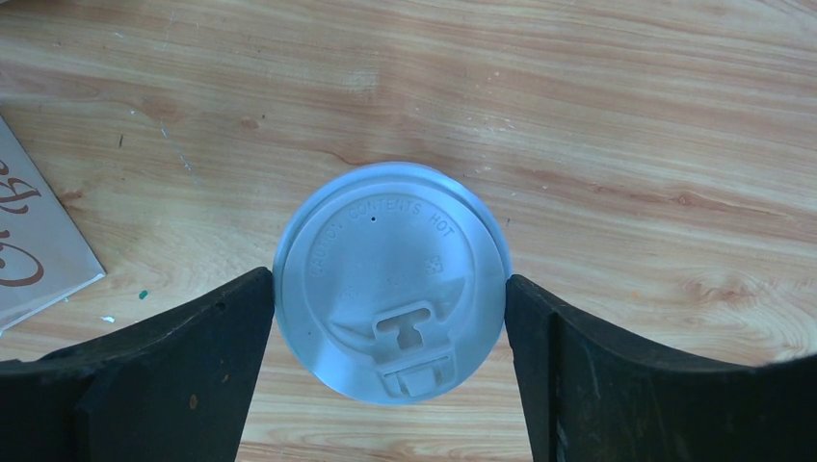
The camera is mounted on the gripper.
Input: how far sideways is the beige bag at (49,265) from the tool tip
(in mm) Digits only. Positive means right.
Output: -167
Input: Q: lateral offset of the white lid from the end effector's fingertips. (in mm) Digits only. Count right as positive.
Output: 2
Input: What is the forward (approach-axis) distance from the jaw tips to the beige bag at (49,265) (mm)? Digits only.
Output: 32
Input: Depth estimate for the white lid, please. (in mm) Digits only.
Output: 142
